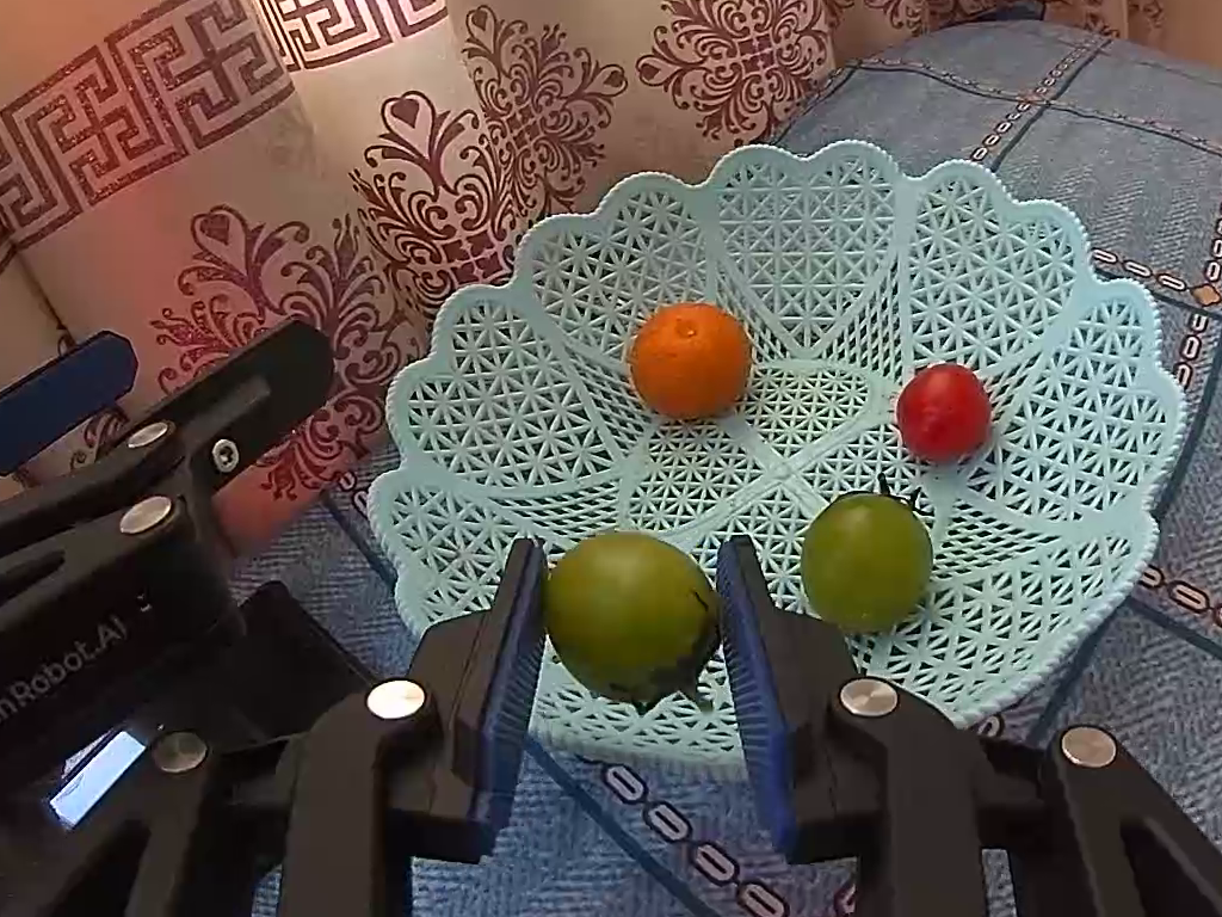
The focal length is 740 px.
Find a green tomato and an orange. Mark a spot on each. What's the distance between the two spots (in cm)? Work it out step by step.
Green tomato: at (866, 546), depth ≈ 16.1 cm
Orange: at (687, 357), depth ≈ 22.6 cm
Offset in the image plane ≈ 5.8 cm
Depth offset = 22.6 - 16.1 = 6.5 cm
Straight-line distance = √(offset in the image plane² + depth offset²) = √(5.8² + 6.5²) = 8.7 cm
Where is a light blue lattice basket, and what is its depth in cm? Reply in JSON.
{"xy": [861, 271], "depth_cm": 24.9}
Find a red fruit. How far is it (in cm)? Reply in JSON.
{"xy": [939, 406], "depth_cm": 19.3}
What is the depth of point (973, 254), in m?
0.221
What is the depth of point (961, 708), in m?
0.108
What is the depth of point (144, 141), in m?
0.188
